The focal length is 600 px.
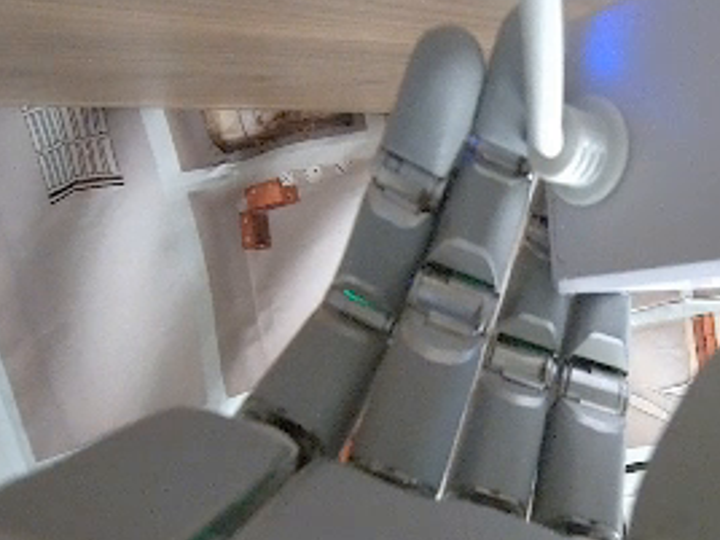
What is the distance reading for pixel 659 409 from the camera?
61.4 centimetres

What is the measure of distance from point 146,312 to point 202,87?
20.0cm

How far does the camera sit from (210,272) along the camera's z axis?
0.633 m

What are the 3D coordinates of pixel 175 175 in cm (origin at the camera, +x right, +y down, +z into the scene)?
(-15.5, -7.3, 63.5)

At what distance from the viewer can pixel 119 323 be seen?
632 mm

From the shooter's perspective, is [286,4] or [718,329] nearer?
[286,4]

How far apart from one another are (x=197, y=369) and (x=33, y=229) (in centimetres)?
16.8

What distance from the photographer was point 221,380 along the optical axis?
62.0 cm

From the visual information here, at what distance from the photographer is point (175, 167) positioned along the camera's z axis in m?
0.635

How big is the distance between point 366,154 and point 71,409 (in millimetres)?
345

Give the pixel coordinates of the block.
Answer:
(702, 116)

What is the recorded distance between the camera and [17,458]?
0.628 metres

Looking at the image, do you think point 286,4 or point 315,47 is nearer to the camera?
point 286,4

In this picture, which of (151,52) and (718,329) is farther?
(718,329)

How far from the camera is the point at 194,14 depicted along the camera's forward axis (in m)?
0.425

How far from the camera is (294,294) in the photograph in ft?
2.025

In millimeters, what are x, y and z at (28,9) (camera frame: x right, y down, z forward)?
(-174, -130, 429)

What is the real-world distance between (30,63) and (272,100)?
164mm
